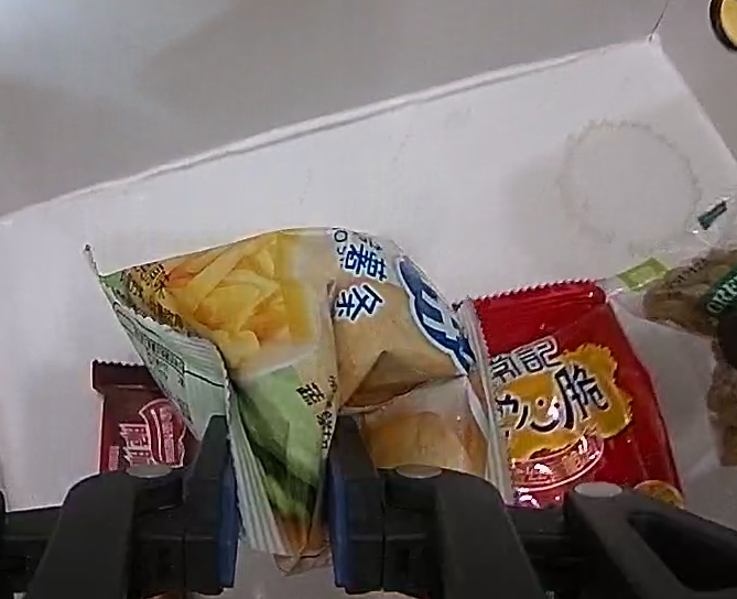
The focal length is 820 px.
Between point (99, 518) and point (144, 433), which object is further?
point (144, 433)

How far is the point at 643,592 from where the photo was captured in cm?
7.4

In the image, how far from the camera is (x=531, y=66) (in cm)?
29.9

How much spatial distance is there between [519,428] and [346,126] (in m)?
0.125

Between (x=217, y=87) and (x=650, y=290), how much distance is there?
14.2cm

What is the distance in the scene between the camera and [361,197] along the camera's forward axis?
0.275 m

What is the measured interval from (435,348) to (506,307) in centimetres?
8.9

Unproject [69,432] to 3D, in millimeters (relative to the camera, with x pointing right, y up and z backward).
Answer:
(-90, -41, -237)

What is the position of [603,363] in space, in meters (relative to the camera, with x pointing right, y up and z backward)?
(0.068, -0.019, -0.232)

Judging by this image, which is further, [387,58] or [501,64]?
[501,64]

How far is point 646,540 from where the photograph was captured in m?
0.092

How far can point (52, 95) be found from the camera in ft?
0.716

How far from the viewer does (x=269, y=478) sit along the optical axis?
0.139 m

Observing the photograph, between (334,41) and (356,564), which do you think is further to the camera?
(334,41)

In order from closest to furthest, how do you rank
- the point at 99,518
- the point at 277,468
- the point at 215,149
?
1. the point at 99,518
2. the point at 277,468
3. the point at 215,149

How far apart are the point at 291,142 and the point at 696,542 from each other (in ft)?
0.720

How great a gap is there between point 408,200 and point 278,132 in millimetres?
51

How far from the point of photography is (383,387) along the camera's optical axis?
0.495 feet

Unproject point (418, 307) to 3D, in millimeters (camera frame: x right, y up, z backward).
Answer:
(10, -2, -158)

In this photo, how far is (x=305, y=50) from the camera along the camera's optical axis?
0.244 metres

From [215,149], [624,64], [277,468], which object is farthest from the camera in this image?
[624,64]

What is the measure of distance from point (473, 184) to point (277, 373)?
0.157 metres

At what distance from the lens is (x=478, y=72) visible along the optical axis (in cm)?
29.1
